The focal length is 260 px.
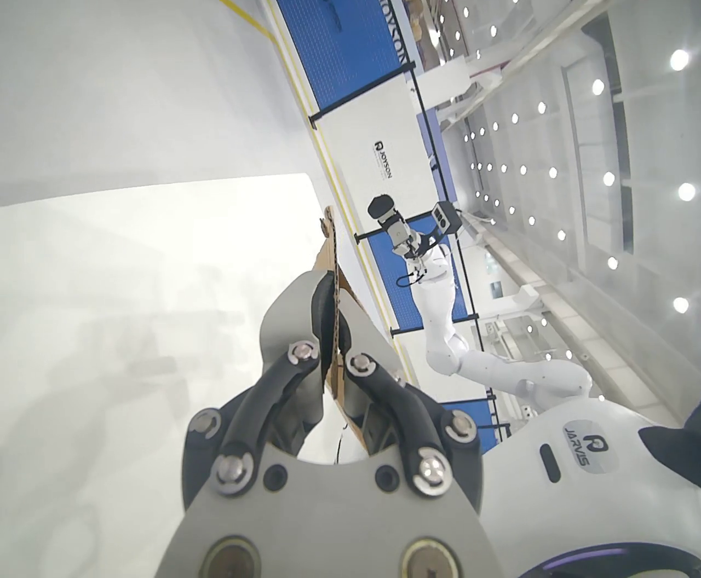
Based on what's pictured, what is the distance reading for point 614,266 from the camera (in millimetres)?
3859

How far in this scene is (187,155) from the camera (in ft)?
3.845

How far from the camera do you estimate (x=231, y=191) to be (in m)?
0.439

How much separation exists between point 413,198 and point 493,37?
11.973 feet

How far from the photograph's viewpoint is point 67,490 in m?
0.172

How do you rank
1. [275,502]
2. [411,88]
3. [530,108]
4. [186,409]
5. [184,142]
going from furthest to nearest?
[530,108], [411,88], [184,142], [186,409], [275,502]

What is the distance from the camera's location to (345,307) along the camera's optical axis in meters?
0.117

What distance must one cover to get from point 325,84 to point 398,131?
936 mm

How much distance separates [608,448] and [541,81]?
632.7 centimetres

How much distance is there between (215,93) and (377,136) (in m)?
1.842

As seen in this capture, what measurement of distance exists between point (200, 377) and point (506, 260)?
683.5cm

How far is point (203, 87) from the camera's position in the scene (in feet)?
4.512

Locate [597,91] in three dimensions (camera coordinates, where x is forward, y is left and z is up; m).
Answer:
(3.301, -3.732, 2.883)

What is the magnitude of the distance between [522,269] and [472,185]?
7.764ft

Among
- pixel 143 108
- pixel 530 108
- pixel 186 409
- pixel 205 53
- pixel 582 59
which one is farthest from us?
pixel 530 108

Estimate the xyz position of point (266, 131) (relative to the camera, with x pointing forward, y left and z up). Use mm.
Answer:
(1913, 511, 1204)

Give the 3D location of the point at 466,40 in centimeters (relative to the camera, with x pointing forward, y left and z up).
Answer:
(402.2, -218.1, 419.4)

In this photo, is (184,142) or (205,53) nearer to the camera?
(184,142)

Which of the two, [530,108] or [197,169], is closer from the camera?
[197,169]

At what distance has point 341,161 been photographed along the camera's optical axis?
3.035 meters

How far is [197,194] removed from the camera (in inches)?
14.49

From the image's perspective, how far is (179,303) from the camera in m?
0.306

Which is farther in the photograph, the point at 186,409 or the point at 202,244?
the point at 202,244
